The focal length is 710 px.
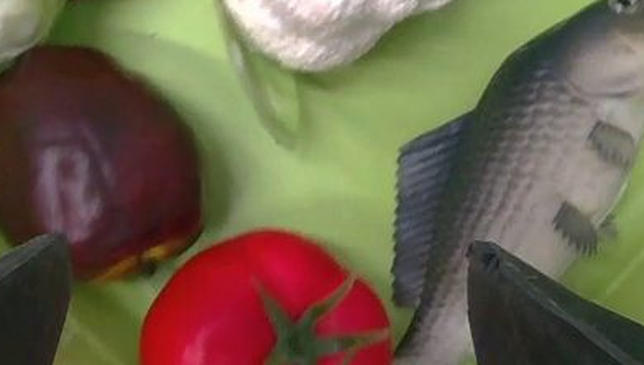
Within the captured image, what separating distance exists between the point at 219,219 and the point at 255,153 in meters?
0.030

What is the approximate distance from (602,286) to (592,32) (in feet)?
0.323

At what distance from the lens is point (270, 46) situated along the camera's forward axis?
0.813 feet

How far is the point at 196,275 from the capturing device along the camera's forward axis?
227 mm

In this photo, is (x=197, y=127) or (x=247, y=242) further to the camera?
(x=197, y=127)

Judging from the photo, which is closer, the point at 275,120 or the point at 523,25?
the point at 275,120

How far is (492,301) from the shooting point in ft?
0.429

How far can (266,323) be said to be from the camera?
0.220 metres

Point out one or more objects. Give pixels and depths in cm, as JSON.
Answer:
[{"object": "red tomato", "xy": [263, 349], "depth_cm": 21.7}, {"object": "grey fish", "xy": [534, 176], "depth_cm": 25.5}, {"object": "dark purple fruit", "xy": [81, 160], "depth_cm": 21.7}]

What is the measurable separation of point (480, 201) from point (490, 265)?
0.440 feet

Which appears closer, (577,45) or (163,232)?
(163,232)

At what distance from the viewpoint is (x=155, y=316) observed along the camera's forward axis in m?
0.228

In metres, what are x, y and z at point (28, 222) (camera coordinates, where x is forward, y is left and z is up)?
(0.220, 0.092, -0.013)

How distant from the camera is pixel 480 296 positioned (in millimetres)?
138

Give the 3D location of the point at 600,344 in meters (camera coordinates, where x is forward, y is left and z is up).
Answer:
(0.091, -0.035, -0.020)

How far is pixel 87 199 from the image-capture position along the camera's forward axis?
0.709ft

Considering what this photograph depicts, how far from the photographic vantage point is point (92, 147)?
21.7 cm

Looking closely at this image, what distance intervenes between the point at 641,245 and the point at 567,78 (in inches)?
3.03
